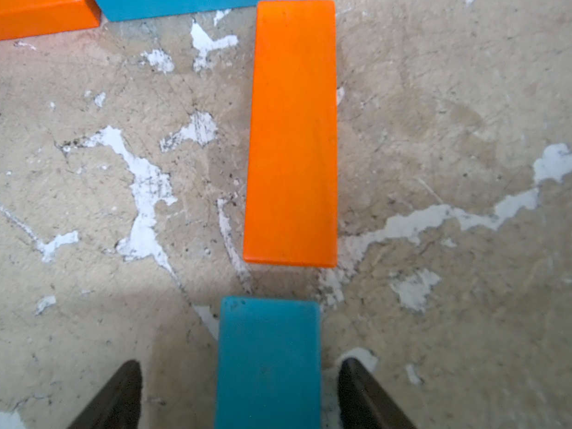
Which is closer: the spot at pixel 249,255, the spot at pixel 157,44?
[A] the spot at pixel 249,255
[B] the spot at pixel 157,44
A
Which is closer: the spot at pixel 445,127, the spot at pixel 227,413?
[A] the spot at pixel 445,127
[B] the spot at pixel 227,413
B
How far is the spot at pixel 218,284 from where the picture was taken?
[A] 0.177 meters
[B] 0.107 meters
[C] 0.065 meters
B
Give me the range from the camera to the spot at pixel 571,189.
[A] 0.079 meters
[B] 0.052 meters
[C] 0.121 meters
C
